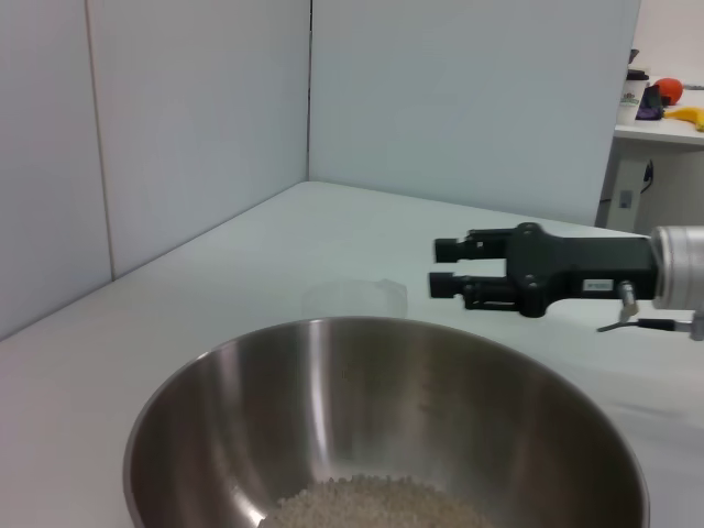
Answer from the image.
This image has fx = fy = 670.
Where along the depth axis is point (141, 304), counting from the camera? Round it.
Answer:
Its depth is about 24 inches.
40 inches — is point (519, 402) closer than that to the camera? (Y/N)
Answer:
Y
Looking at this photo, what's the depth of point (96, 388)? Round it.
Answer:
The camera is 19 inches from point (96, 388).
